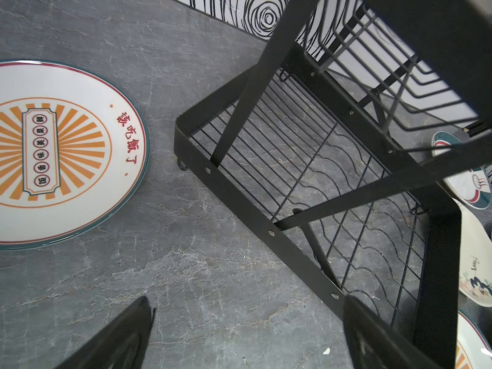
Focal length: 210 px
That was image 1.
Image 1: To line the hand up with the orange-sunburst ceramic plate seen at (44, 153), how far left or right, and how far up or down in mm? Left 218 millimetres, up 18 millimetres.
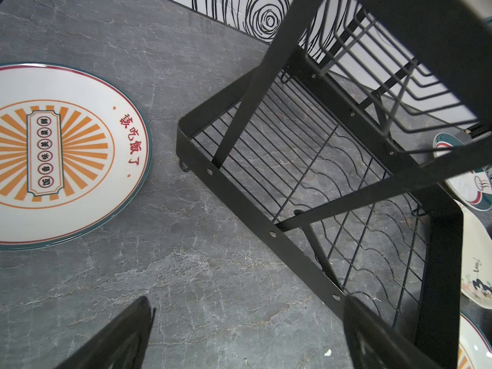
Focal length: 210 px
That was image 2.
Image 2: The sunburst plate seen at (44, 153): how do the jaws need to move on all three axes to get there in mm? Left 220 millimetres, up 18 millimetres, forward 159 millimetres.
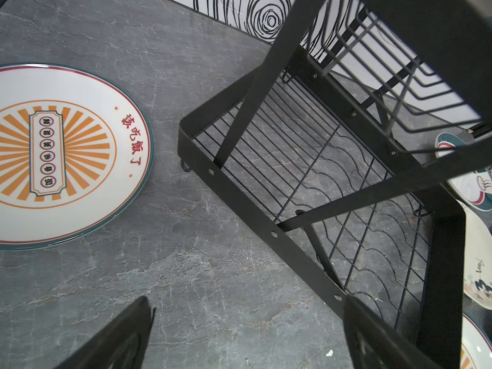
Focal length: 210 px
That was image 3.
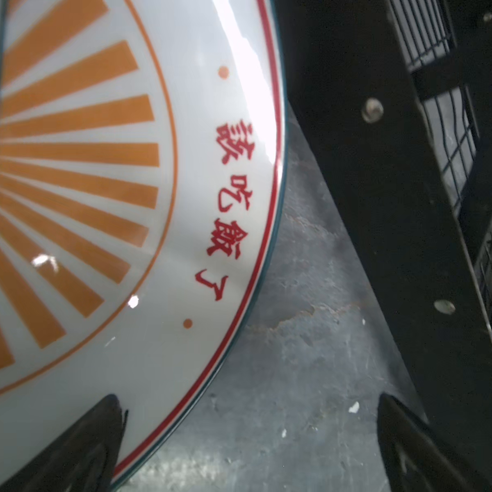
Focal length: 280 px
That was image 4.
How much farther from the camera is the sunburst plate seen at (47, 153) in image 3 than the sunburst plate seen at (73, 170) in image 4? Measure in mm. 138 millimetres.
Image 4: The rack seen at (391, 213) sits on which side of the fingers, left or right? Right.
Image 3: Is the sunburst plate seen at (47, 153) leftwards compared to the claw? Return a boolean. True
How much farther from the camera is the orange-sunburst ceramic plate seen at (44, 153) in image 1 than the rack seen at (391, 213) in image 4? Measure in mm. 97 millimetres.
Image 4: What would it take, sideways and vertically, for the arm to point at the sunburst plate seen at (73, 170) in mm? Left 56 millimetres, up 69 millimetres.
